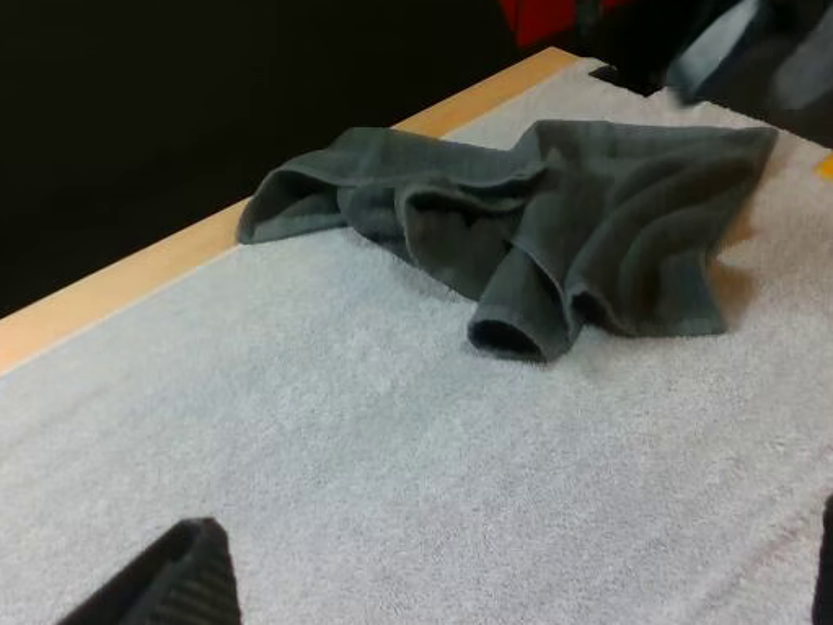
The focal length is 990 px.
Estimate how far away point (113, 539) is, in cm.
49.0
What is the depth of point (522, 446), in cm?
51.9
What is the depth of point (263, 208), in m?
0.69
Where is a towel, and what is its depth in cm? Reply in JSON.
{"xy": [556, 229], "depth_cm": 59.6}
